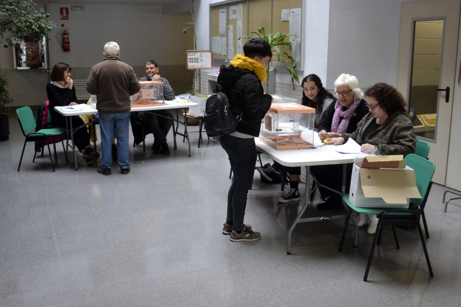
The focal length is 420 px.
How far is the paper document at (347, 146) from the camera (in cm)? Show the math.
Opposite edges: (332, 148), (361, 148)
Real size ≈ 23.0 cm
Size in the image = 361 - 332 = 29 px
Distance from the camera = focal length * real size / size in the image = 420 * 23.0 / 29 = 333.1 cm
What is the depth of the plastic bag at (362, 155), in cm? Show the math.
Opposite edges: (354, 163), (377, 148)
Real size ≈ 19.8 cm
Size in the image = sqrt((377 - 354)^2 + (163 - 148)^2) = 27 px
Distance from the camera = focal length * real size / size in the image = 420 * 19.8 / 27 = 308.0 cm
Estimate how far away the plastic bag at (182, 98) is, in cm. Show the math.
Opposite edges: (175, 97), (190, 95)
Real size ≈ 24.2 cm
Size in the image = sqrt((190 - 175)^2 + (97 - 95)^2) = 15 px
Distance from the camera = focal length * real size / size in the image = 420 * 24.2 / 15 = 677.6 cm
